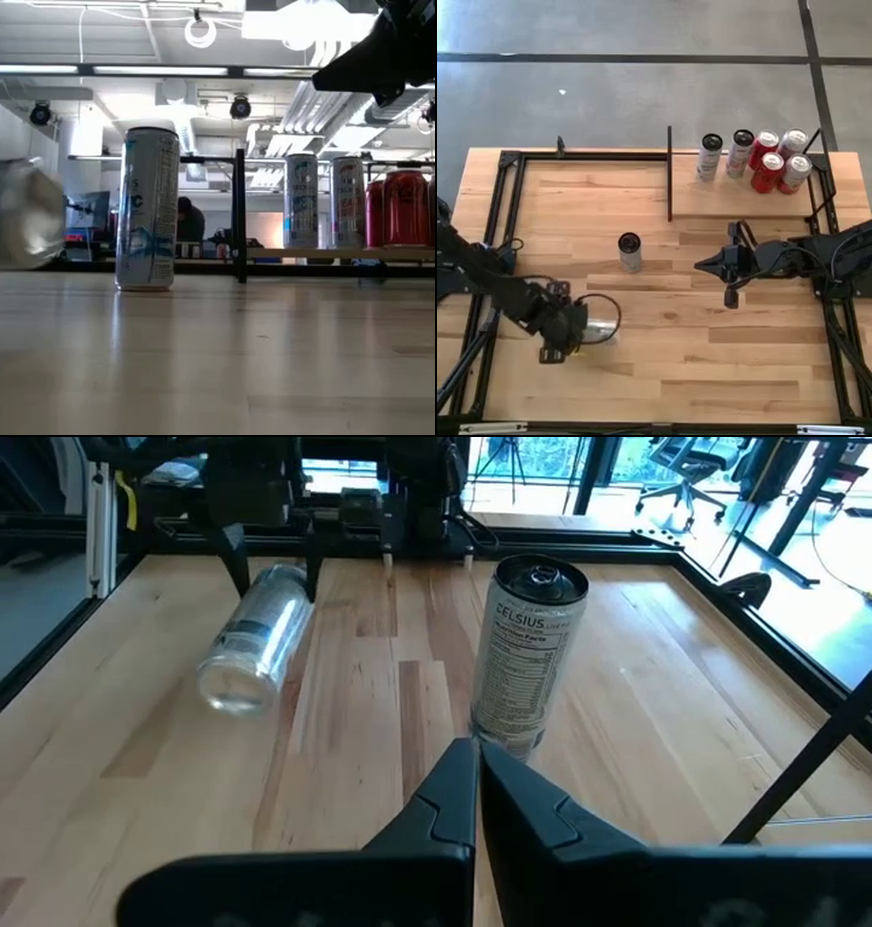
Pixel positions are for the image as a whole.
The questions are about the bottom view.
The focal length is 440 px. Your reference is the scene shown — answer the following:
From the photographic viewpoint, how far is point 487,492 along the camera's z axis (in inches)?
135.91

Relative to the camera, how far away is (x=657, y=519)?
3339 mm

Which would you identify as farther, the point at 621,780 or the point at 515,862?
the point at 621,780

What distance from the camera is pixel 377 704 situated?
1.273ft

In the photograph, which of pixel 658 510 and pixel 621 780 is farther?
pixel 658 510

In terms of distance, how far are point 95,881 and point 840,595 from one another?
3.528m

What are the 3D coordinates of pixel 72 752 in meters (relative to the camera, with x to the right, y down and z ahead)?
(-0.274, 0.051, 0.324)

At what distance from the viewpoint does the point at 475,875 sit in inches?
11.00

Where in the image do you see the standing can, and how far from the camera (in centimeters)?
(529, 654), 26.0 centimeters

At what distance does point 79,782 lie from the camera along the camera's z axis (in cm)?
30.6

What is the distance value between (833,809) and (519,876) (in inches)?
15.65

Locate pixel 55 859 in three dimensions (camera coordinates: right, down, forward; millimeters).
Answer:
(-235, 107, 264)

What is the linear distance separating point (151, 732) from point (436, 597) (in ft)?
1.063

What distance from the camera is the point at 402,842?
6.0 cm

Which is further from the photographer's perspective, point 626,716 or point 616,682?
point 616,682

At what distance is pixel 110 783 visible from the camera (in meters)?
0.307

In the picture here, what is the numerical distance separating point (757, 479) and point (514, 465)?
1774 millimetres

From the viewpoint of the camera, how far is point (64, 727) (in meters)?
0.340
